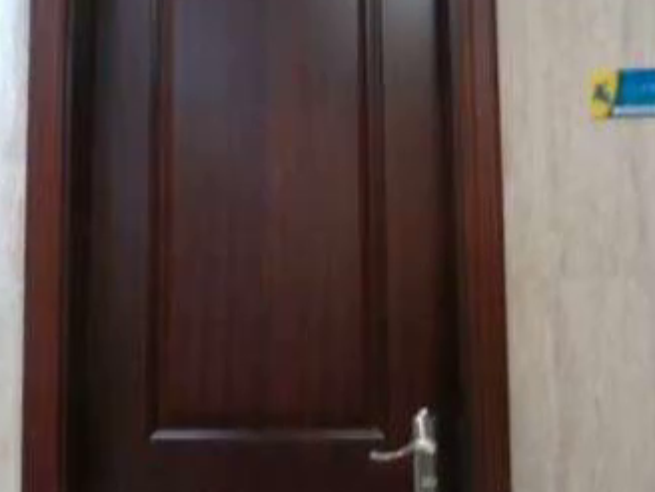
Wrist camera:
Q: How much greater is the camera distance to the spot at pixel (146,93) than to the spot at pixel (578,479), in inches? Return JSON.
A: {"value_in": 6.3}
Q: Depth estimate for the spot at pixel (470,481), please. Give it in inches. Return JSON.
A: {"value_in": 41.6}
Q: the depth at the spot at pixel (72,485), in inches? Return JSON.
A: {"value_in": 41.7}
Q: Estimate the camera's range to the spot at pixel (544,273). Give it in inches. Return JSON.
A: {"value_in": 43.7}
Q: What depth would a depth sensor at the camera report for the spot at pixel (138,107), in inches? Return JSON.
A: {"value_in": 48.1}
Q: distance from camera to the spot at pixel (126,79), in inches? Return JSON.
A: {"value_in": 48.3}
